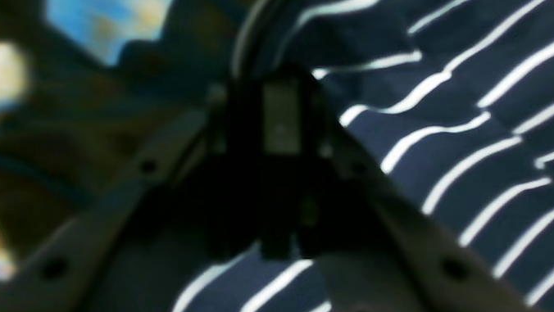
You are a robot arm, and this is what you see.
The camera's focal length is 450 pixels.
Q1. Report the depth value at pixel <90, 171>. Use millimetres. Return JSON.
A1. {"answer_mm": 140}

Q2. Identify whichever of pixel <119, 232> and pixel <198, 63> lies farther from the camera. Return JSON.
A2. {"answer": "pixel <198, 63>"}

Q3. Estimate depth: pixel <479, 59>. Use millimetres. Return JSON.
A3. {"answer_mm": 151}

